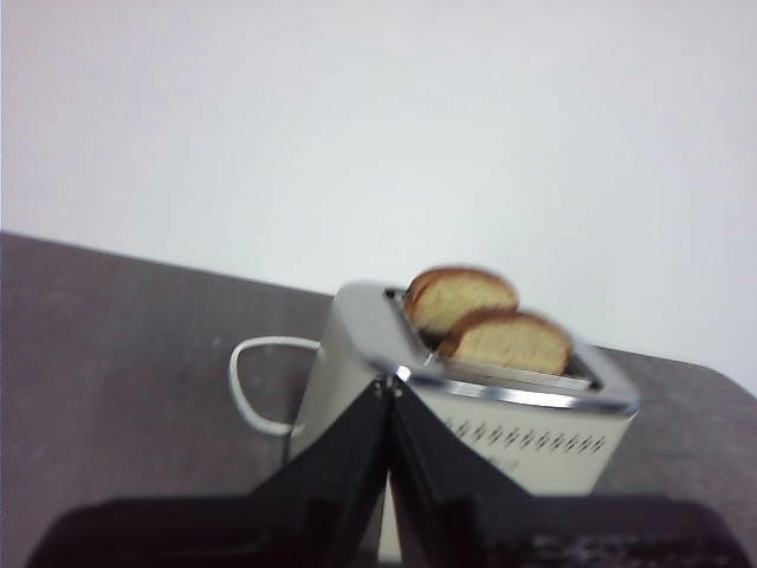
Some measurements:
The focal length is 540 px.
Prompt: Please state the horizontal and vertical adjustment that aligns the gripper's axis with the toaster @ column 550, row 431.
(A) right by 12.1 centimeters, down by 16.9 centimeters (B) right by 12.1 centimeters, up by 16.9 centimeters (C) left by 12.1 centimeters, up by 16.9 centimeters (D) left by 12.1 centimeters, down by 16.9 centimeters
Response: A

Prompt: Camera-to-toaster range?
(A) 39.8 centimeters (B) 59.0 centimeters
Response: A

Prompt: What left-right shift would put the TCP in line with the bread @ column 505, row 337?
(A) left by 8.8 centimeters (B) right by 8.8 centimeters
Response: B

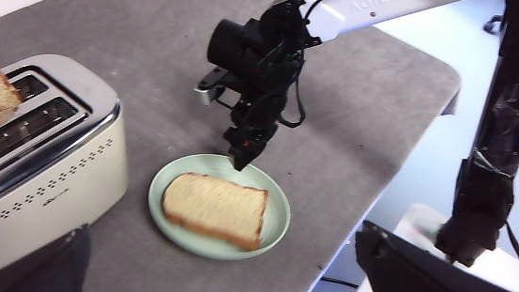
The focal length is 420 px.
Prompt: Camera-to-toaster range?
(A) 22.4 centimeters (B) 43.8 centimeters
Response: B

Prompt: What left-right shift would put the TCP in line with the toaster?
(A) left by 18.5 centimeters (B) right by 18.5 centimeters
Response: A

